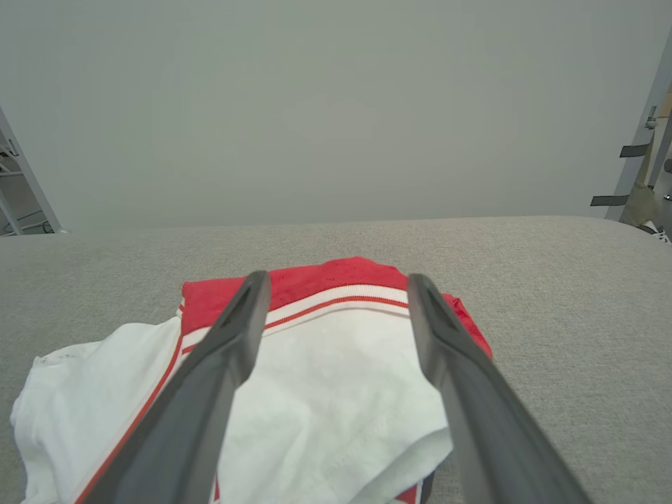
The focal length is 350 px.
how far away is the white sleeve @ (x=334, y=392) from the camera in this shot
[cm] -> approx. 15.9 cm
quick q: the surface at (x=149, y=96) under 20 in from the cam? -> no
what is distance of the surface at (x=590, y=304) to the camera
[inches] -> approx. 11.3 in
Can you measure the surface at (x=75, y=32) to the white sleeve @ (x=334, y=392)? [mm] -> approx. 740 mm
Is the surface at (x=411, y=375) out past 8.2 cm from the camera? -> yes
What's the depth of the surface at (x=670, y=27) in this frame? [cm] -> approx. 49.5 cm
